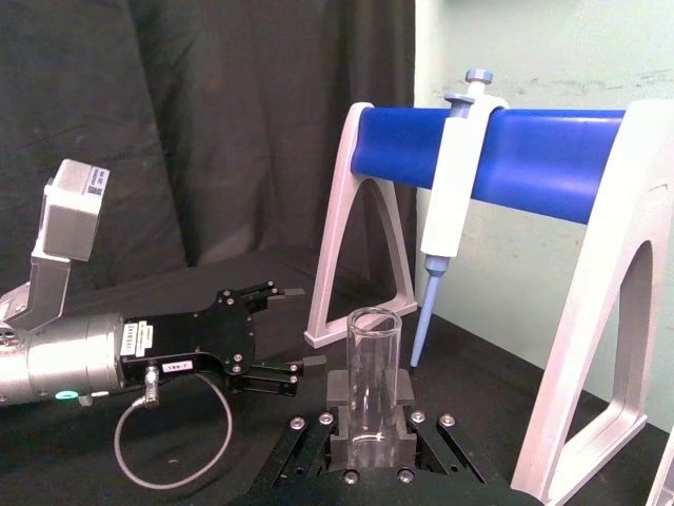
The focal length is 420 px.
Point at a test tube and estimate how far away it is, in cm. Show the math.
Position in the image: (373, 339)
Edge pixels: (349, 387), (396, 388)
Apparent size = sqrt((396 - 349)^2 + (388 - 387)^2) = 47 px
Actual size: about 1.6 cm
Depth = focal length * actual size / apparent size = 420 * 1.6 / 47 = 14.3 cm
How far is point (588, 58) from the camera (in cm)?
59.2
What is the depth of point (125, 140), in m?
0.625
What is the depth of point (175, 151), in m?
0.679
